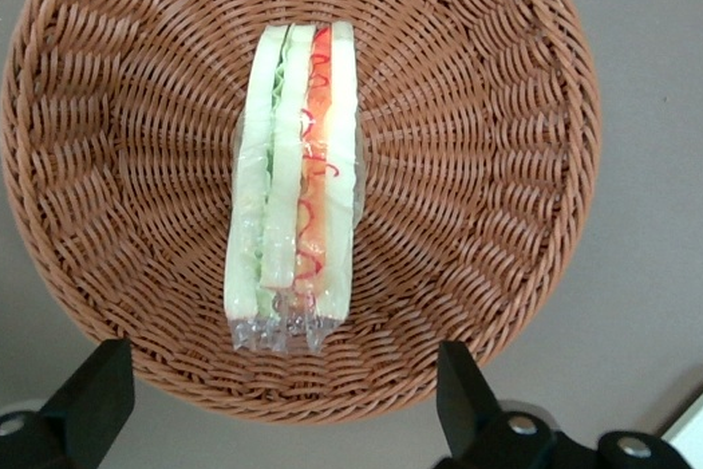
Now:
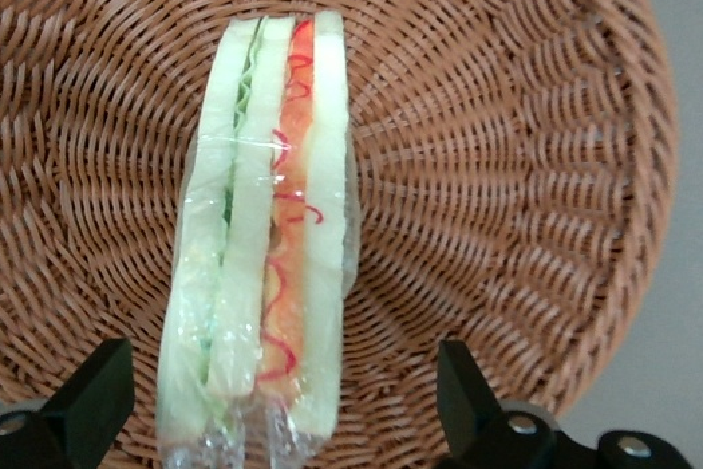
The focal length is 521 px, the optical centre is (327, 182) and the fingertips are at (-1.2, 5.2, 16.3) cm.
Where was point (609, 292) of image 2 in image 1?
[551, 241]
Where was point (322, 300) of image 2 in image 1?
[339, 227]
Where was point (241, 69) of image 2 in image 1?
[276, 63]
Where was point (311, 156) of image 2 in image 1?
[330, 128]
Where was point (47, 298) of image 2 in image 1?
[108, 244]
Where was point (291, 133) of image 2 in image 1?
[315, 111]
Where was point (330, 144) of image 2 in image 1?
[344, 120]
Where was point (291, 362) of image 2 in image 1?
[318, 268]
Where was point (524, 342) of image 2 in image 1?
[487, 284]
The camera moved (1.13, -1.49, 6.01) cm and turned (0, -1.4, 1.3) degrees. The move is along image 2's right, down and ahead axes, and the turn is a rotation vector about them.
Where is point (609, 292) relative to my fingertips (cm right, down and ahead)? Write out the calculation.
In image 1: (551, 241)
Lens distortion: small
With the camera's turn undone = (551, 241) rotated by (0, 1.4, -1.3) degrees = (568, 236)
Disparity in y = 236 - 292 = -56 px
Pixels from centre = 236 - 182 = 54 px
Depth = (focal length * move down - pixels from centre * move ahead) / disparity = (521 * (-1.49) - 54 * 6.01) / (-56) = (-776.29 - 324.54) / (-56) = -1100.83 / (-56) = 19.7 cm
Right of the camera = (x - centre x) * depth / focal length = (609 - 327) * 19.7 / 521 = 10.7 cm
Down from the camera = (y - centre y) * depth / focal length = (292 - 182) * 19.7 / 521 = 4.2 cm
Offset = (right, down, depth) - fingertips = (10.7, 4.2, 19.7) - (-1.2, 5.2, 16.3) = (11.9, -1.0, 3.4) cm
Between the fingers? no
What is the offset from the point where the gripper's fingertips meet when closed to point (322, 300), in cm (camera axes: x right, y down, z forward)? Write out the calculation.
In image 1: (339, 227)
Lens distortion: small
With the camera's turn undone = (339, 227) rotated by (0, 1.4, -1.3) degrees = (353, 227)
Disparity in y = 227 - 300 = -73 px
Pixels from centre = 227 - 182 = 45 px
Depth = (focal length * move down - pixels from centre * move ahead) / disparity = (521 * (-1.49) - 45 * 6.01) / (-73) = (-776.29 - 270.45) / (-73) = -1046.74 / (-73) = 14.3 cm
Right of the camera = (x - centre x) * depth / focal length = (322 - 327) * 14.3 / 521 = -0.1 cm
Down from the camera = (y - centre y) * depth / focal length = (300 - 182) * 14.3 / 521 = 3.2 cm
Offset = (right, down, depth) - fingertips = (-0.1, 3.2, 14.3) - (-1.2, 5.2, 16.3) = (1.1, -2.0, -2.0) cm
Between the fingers? no
